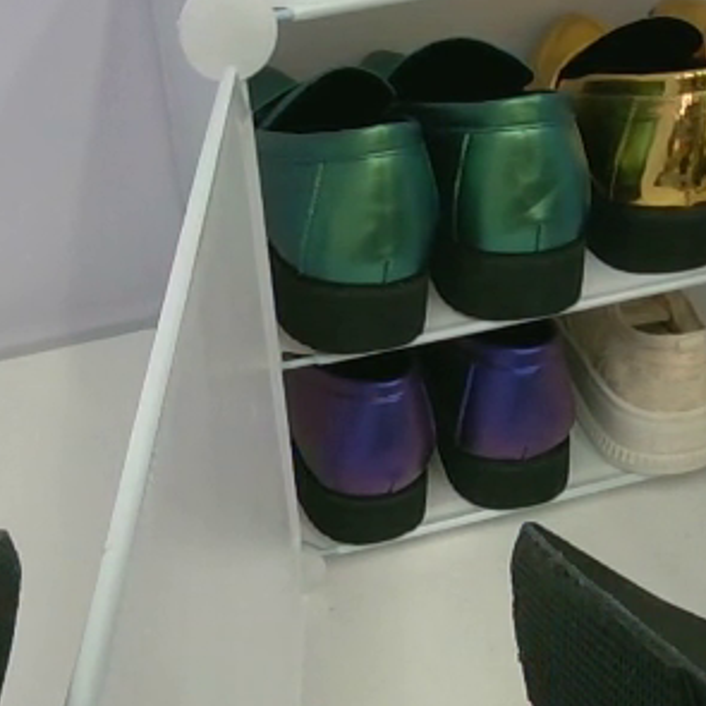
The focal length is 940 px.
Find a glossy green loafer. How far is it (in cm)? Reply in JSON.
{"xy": [345, 180], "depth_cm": 41.1}
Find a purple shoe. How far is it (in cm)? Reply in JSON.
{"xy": [362, 427], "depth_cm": 50.6}
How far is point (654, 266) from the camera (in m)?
0.488
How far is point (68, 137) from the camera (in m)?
0.655
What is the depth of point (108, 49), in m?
0.623
